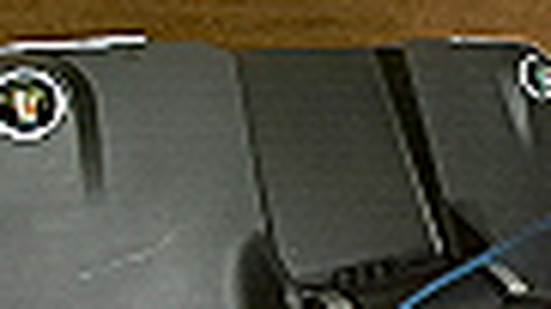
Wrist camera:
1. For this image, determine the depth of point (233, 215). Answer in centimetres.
47.7 cm
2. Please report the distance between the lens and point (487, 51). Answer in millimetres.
624 mm
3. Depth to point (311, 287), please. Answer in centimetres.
45.3 cm
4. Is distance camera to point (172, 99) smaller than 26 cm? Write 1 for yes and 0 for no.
0
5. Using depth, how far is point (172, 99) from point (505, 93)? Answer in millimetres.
377 mm
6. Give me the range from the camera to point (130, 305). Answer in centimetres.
44.3 cm
